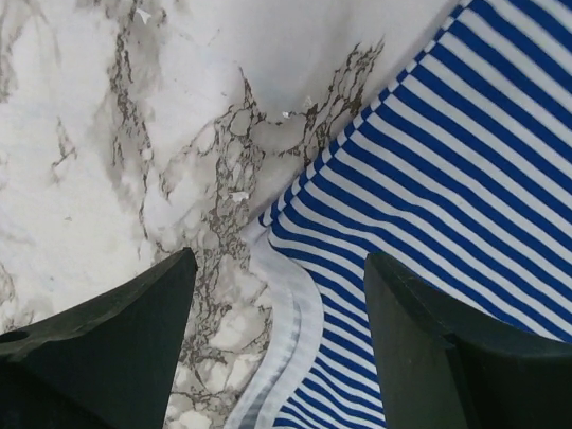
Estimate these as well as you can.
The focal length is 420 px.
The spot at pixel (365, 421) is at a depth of 10.0 in.
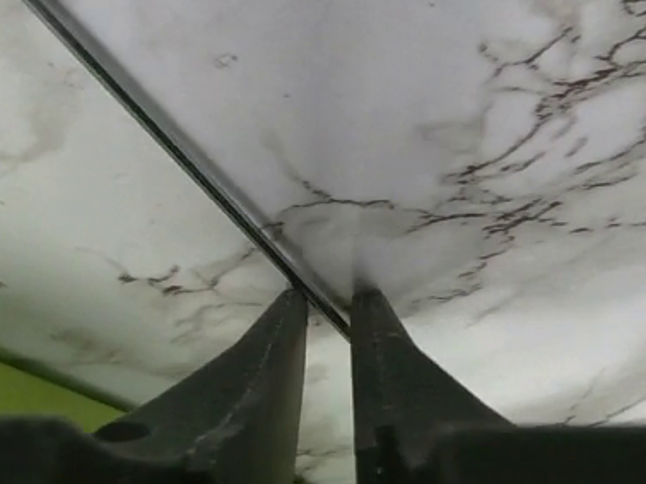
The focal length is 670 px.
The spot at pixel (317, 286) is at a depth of 5.8 in.
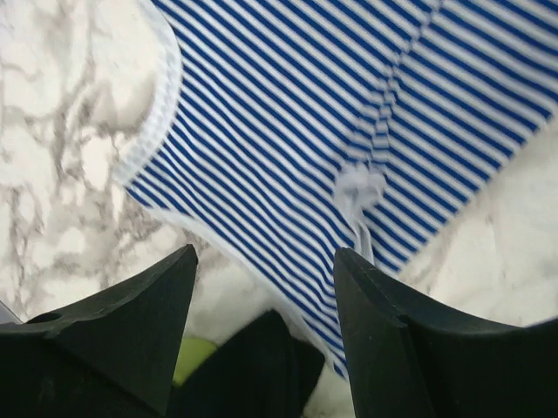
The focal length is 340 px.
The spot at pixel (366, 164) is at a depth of 9.9 in.
